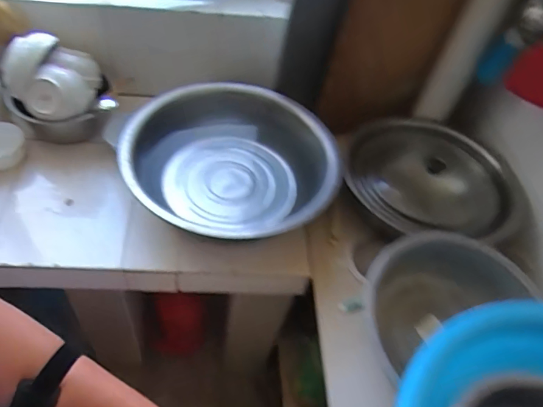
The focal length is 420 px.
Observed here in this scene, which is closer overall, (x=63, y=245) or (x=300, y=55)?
(x=63, y=245)

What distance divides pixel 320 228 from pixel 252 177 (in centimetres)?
17.1

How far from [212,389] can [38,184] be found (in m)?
0.827

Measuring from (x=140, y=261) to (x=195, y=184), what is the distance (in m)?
0.194

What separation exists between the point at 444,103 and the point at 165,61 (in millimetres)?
631

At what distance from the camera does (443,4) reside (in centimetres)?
83.6

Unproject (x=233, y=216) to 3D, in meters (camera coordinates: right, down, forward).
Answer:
(-0.076, 0.026, 0.814)

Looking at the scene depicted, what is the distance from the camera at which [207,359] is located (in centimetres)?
126.7

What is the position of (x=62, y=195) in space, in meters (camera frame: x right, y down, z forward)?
(-0.414, -0.016, 0.807)

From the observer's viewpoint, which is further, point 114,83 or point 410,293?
point 114,83

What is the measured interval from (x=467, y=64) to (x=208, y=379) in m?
1.084

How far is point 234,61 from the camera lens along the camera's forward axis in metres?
0.963

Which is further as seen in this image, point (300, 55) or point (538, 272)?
point (300, 55)

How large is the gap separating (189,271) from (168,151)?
27.0 centimetres

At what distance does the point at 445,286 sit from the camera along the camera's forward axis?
0.772 m

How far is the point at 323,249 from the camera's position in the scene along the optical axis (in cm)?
84.9

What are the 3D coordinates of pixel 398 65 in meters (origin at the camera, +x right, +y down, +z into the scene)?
(0.273, -0.301, 0.948)

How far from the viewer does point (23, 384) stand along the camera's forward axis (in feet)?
1.164

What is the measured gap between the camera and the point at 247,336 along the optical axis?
126.3 cm

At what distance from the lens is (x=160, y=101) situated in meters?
0.871

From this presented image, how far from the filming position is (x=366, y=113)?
1029mm
